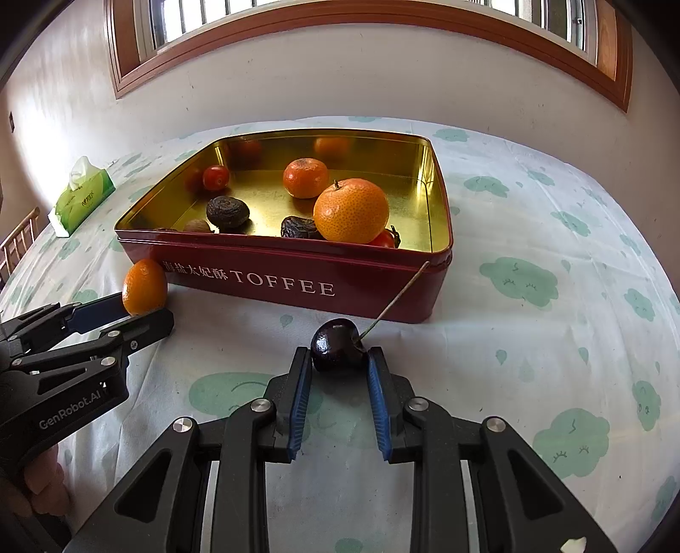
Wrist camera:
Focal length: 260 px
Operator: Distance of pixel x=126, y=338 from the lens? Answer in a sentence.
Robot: From the viewpoint of this photo, pixel x=126, y=338 is 101 mm away.
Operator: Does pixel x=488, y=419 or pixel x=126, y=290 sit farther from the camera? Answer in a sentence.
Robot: Of pixel x=488, y=419 and pixel x=126, y=290, the one sitting further away is pixel x=126, y=290.
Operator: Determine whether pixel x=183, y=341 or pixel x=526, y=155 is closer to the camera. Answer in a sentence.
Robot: When pixel x=183, y=341 and pixel x=526, y=155 are compared by distance to the camera, the closer is pixel x=183, y=341.
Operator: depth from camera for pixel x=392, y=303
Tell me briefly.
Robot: Pixel x=392, y=303 is at a depth of 129 mm.
